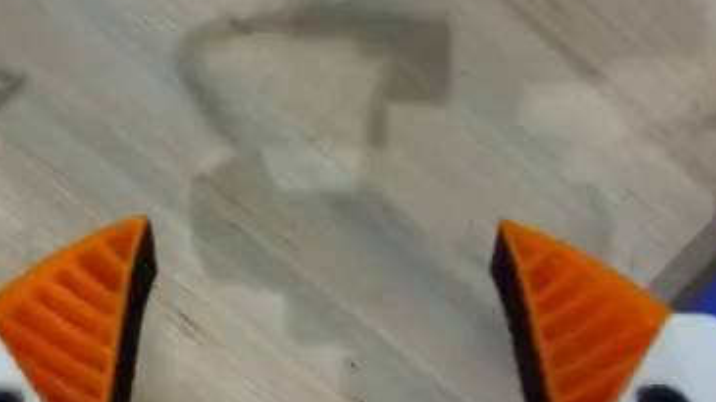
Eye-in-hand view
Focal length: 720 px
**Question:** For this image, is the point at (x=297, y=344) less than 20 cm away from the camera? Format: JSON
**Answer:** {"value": false}

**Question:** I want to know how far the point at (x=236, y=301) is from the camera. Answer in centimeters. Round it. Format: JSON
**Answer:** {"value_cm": 33}

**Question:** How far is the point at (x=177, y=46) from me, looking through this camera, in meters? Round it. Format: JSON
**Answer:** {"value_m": 0.30}

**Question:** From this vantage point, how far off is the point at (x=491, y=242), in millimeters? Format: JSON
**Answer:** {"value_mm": 327}

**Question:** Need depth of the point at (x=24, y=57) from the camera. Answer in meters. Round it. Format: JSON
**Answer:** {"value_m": 0.30}

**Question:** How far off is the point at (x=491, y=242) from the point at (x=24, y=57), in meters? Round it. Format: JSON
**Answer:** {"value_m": 0.22}

